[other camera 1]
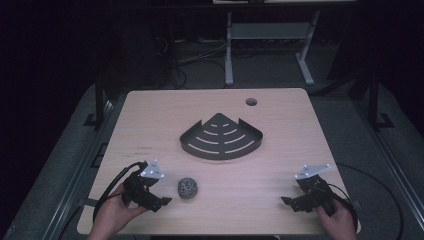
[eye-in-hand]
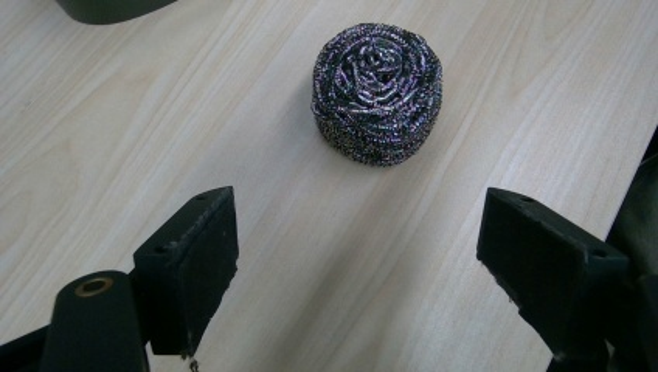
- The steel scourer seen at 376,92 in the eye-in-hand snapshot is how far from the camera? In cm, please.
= 13.4
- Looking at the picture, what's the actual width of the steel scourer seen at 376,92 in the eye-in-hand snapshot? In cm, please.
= 5.3
